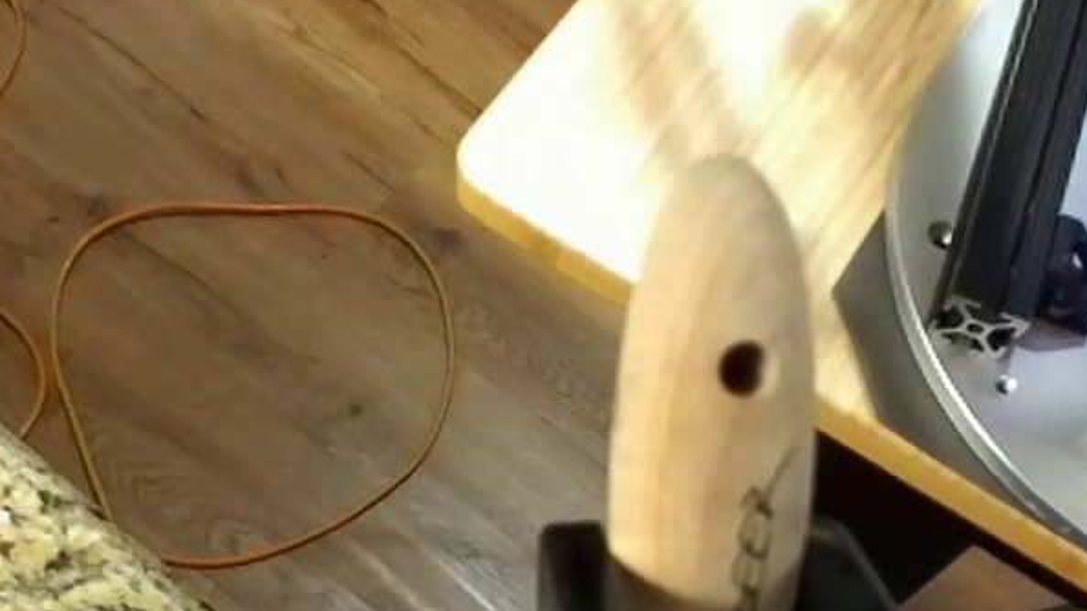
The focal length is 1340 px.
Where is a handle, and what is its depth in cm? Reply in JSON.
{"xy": [710, 438], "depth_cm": 14.5}
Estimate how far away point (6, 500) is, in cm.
43.0
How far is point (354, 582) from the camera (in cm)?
132.6
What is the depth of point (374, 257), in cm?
147.1
